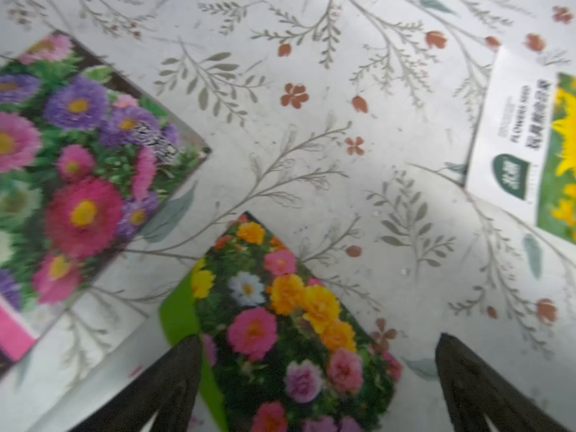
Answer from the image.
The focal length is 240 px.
- To pass between the sunflower packet @ column 575, row 156 and the mixed-flower packet @ column 92, row 155 without going around either, which side of the mixed-flower packet @ column 92, row 155 should the fingers skim past, left or right?
= right
- Would swinging the camera left bring the sunflower packet @ column 575, row 156 closer to the middle of the image?
= no
- If the image is split into two equal columns numbered 0 and 1 from the left, which holds the mixed-flower packet @ column 92, row 155, column 1 or column 0?
= column 0
